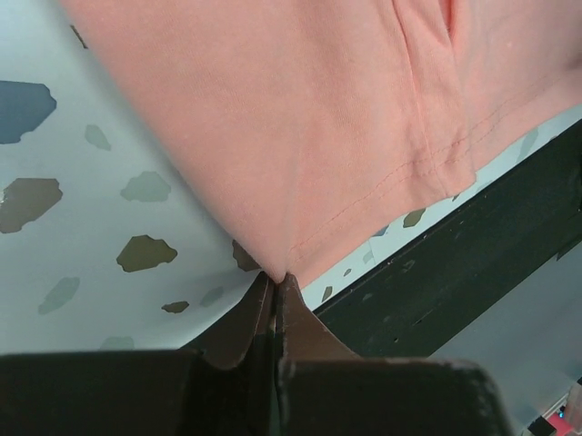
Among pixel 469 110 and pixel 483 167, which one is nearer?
pixel 469 110

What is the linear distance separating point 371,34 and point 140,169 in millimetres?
91

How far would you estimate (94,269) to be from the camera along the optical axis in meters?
0.119

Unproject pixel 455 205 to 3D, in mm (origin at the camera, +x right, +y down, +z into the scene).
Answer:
(89, -9, 199)

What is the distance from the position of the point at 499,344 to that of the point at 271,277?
0.278 metres

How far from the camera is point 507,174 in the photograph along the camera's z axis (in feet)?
0.691

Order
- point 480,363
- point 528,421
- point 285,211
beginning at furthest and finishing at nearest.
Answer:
point 528,421
point 480,363
point 285,211

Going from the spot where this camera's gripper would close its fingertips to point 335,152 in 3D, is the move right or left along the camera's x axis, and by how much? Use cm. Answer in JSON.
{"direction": "right", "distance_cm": 2.3}

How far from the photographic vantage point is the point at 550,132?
8.36 inches

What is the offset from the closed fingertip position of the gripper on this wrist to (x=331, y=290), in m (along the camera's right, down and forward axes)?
(0.026, 0.011, 0.034)

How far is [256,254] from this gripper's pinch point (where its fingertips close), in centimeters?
1.8

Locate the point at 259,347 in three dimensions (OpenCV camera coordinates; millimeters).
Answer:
(-8, 27, 76)

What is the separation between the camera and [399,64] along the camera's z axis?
133mm

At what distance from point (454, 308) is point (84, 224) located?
0.229 metres

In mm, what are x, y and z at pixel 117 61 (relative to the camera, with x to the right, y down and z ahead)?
(-47, -42, 92)

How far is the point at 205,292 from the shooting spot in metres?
0.146

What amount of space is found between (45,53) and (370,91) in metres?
0.101

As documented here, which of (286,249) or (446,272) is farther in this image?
(446,272)

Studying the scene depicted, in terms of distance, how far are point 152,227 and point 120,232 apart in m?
0.010

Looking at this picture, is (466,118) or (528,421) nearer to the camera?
(466,118)

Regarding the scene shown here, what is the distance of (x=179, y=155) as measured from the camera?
0.366 ft

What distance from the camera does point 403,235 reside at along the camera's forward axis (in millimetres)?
190

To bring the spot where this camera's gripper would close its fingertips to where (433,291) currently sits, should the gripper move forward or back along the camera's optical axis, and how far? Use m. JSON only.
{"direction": "forward", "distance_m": 0.074}

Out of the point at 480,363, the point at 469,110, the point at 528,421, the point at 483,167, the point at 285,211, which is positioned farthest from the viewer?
the point at 528,421

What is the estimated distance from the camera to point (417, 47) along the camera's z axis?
0.431 feet

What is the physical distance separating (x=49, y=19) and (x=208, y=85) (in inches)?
1.59

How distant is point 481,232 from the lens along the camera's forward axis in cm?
22.1
